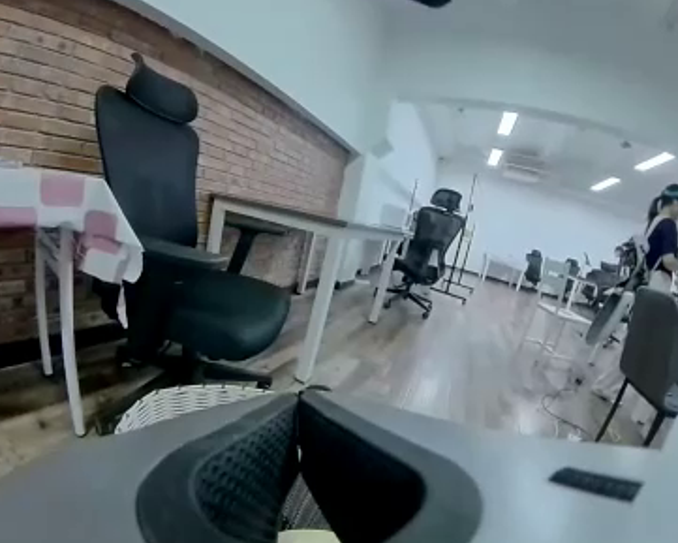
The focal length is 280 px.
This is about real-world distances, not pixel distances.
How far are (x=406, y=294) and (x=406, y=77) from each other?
215.2 cm

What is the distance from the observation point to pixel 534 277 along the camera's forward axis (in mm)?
5512

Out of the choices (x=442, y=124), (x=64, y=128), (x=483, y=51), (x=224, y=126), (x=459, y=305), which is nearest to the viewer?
(x=64, y=128)

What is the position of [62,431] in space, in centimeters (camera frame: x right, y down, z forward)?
(-79.0, 49.6, 53.9)

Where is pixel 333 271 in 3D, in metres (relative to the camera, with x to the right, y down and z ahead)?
(-0.022, 0.000, 1.133)

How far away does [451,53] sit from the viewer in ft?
7.375

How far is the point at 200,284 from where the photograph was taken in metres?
0.839

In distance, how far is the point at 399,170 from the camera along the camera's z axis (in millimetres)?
3751

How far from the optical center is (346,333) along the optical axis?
6.304 feet

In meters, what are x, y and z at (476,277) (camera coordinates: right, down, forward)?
(2.899, 0.132, 5.825)

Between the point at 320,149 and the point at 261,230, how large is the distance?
148.2 centimetres

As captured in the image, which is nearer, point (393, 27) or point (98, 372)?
point (98, 372)

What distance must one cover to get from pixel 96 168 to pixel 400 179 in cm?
378.5

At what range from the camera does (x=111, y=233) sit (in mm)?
428

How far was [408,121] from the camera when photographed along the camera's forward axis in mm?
3356

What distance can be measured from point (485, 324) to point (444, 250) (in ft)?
3.276

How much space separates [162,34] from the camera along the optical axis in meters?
0.800

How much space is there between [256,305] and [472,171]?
602.4cm

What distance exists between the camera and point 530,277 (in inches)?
219.38

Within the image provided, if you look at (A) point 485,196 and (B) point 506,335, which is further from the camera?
(A) point 485,196

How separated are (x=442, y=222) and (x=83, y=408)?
2696 millimetres

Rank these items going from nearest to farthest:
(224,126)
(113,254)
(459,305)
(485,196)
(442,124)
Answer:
(113,254) → (224,126) → (459,305) → (442,124) → (485,196)
